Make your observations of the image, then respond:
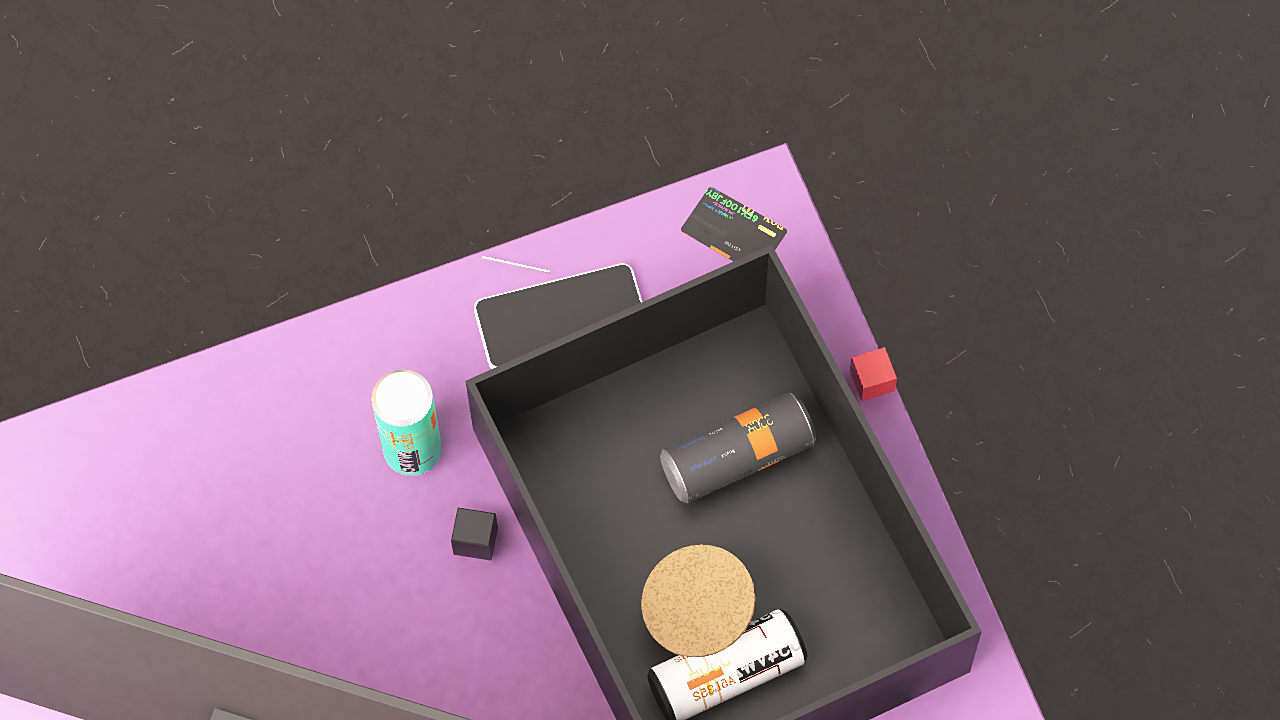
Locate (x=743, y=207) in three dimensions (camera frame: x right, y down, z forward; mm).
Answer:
(97, -142, 3124)

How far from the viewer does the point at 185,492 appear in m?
3.024

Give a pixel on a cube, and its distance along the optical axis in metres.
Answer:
(873, 374), 3.026 metres

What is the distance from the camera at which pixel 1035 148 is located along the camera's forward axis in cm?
414.7

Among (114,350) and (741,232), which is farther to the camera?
(114,350)

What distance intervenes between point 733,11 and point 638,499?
4.398ft

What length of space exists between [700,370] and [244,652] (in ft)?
2.289

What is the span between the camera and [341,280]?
408.9 cm

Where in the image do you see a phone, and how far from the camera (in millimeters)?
(552, 310), 3079 millimeters

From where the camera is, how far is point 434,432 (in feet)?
9.738

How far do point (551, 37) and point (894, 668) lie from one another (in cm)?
156.9

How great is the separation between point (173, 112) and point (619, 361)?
4.279 ft

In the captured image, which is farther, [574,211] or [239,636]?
[574,211]

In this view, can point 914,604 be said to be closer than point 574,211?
Yes

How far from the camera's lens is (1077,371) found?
4.035 meters

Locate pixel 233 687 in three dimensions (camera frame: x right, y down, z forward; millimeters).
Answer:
(-314, 253, 2582)

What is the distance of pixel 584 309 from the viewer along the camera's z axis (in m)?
3.079

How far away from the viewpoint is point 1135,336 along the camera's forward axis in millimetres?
4051

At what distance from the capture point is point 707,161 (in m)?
4.145
